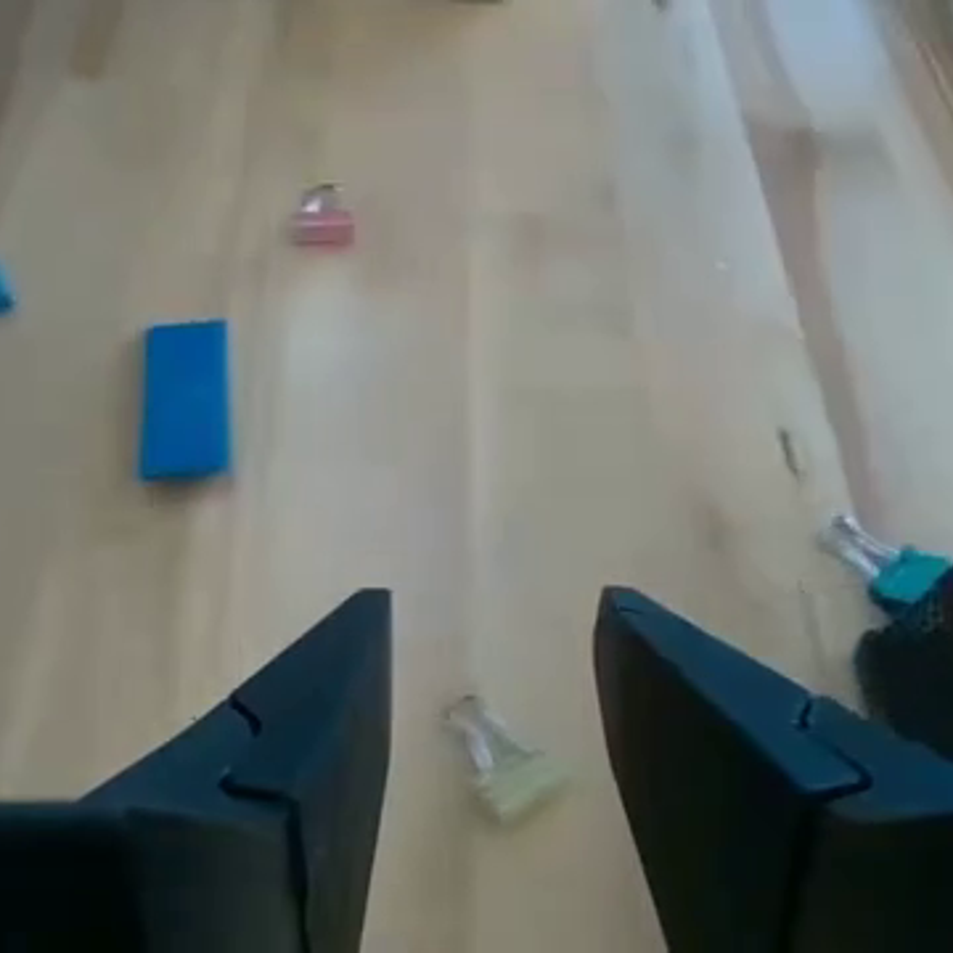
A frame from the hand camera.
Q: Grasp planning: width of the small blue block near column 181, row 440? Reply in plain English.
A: Roughly 1.9 cm.
